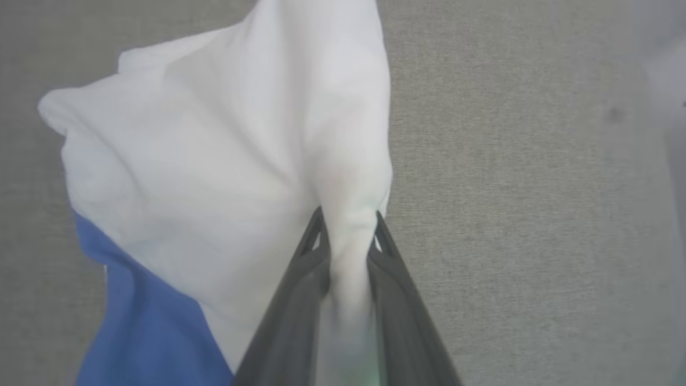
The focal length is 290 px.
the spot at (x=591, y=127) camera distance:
19.4 centimeters
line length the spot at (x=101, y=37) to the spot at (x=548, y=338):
32.0 centimeters
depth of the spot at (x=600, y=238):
18.2 centimeters
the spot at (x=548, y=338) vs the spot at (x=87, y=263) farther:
the spot at (x=548, y=338)
